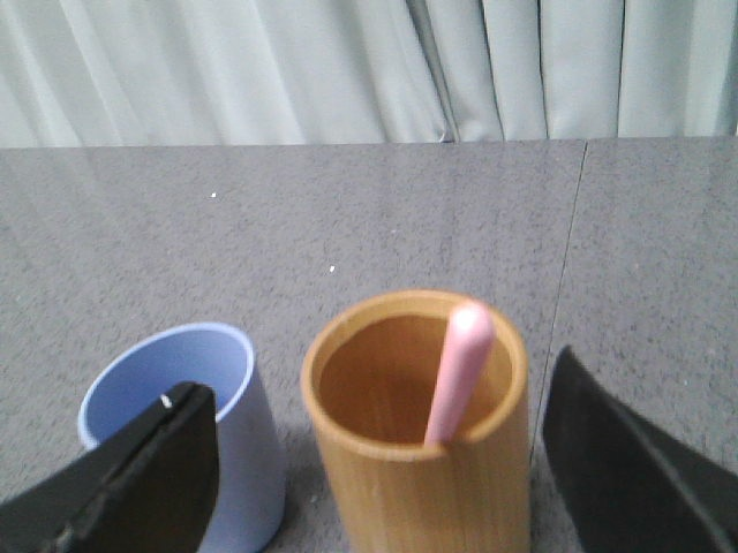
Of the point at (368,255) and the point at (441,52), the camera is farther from the point at (441,52).
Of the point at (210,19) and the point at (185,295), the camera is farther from the point at (210,19).
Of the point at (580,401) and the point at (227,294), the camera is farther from the point at (227,294).
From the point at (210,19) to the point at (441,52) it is 29.8 cm.
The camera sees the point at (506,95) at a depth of 62.4 cm.
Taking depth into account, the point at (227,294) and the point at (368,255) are 12.9 cm apart.
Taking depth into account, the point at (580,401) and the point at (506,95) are 57.8 cm apart.
